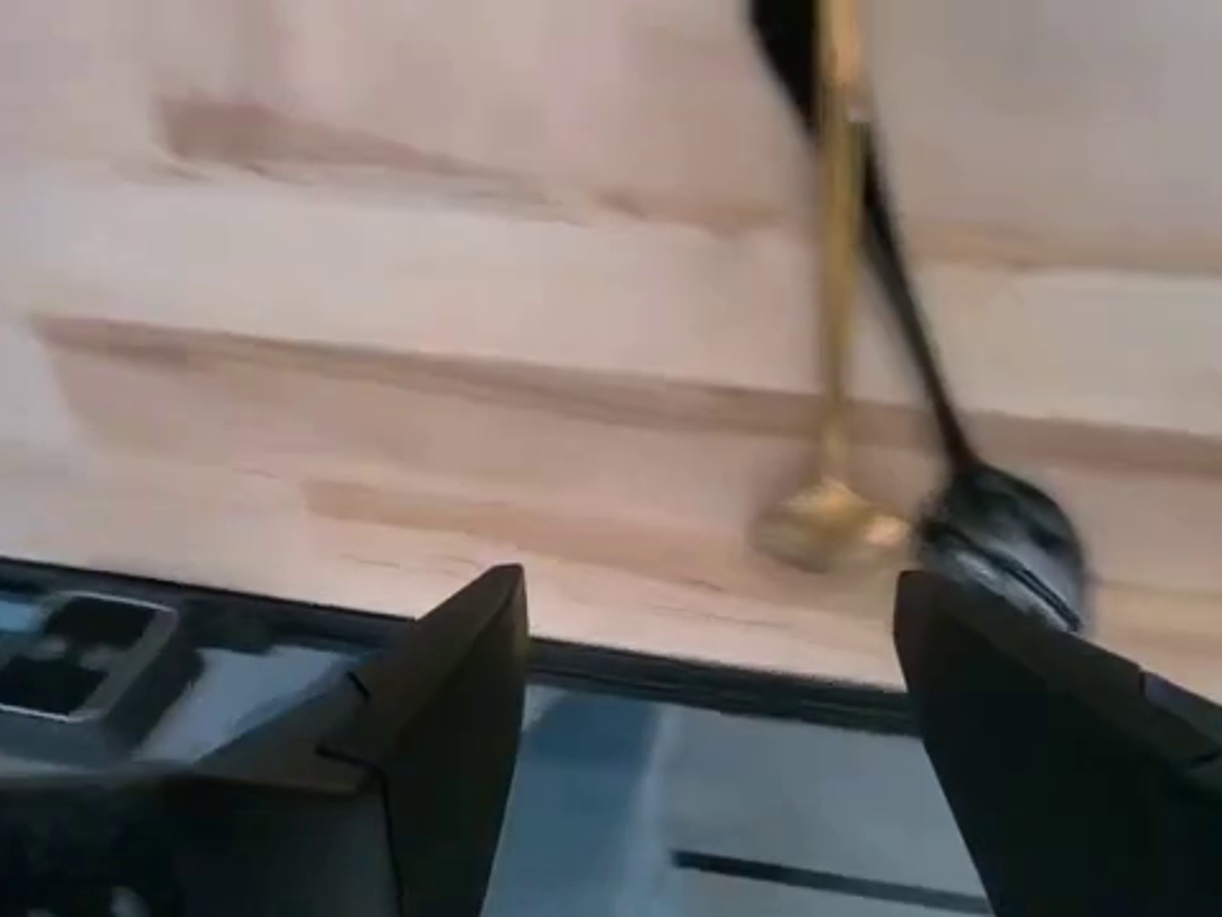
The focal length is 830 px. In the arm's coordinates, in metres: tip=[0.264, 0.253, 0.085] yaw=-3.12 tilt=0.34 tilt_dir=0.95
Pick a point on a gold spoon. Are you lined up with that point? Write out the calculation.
Gold spoon: at (836, 304)
Going straight down, the gripper lands at: (791, 299)
Gap right in the picture ≈ 0.009 m
Gap up in the picture ≈ 0.000 m
Picture right, in the arm's axes = (cos(yaw), sin(yaw)) = (cos(-3.12), sin(-3.12)) = (-1.000, -0.022)
Picture up, in the arm's axes = (-sin(yaw), cos(yaw)) = (0.022, -1.000)
Move = gap right * picture right + gap up * picture up = 0.009 * (-1.000, -0.022) + 0.000 * (0.022, -1.000) = (-0.009, 0.000) m
Target = tip + move = (0.264, 0.253) + (-0.009, 0.000) = (0.255, 0.253) m
Length of the move = sqrt((-0.009)^2 + 0.000^2) = 0.009 m
Lined up (within 0.02 m)? 0.009 < 0.02, so yes
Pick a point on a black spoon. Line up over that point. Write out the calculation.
Black spoon: at (983, 510)
Going straight down, the gripper lands at: (791, 299)
Gap right in the picture ≈ 0.050 m
Gap up in the picture ≈ -0.046 m
Picture right, in the arm's axes = (cos(yaw), sin(yaw)) = (cos(-3.12), sin(-3.12)) = (-1.000, -0.022)
Picture up, in the arm's axes = (-sin(yaw), cos(yaw)) = (0.022, -1.000)
Move = gap right * picture right + gap up * picture up = 0.050 * (-1.000, -0.022) + (-0.046) * (0.022, -1.000) = (-0.051, 0.045) m
Target = tip + move = (0.264, 0.253) + (-0.051, 0.045) = (0.213, 0.298) m
Length of the move = sqrt((-0.051)^2 + 0.045^2) = 0.068 m
Lined up before the move (within 0.02 m)? 0.068 >= 0.02, so no
